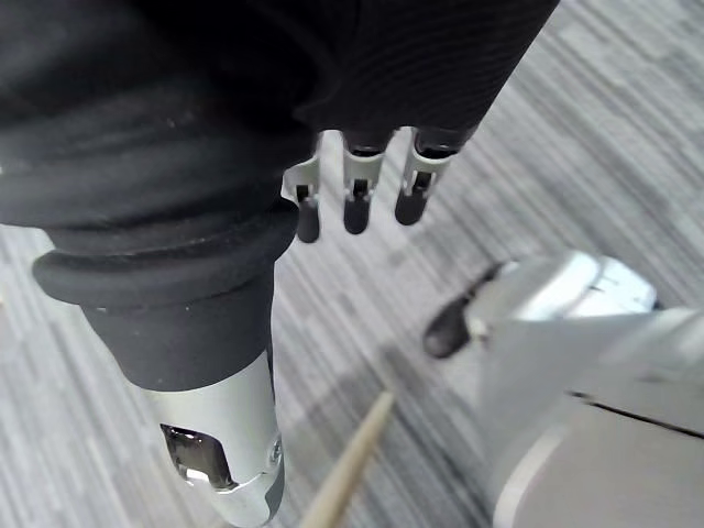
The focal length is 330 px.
From the lens, point (653, 430) is about 17 centimeters away.
From the lens, point (414, 369) is about 59 centimeters away.
From the lens, point (300, 402) is about 66 centimeters away.
From the lens, point (171, 201) is about 5 centimeters away.
From the lens, point (249, 372) is about 8 centimeters away.
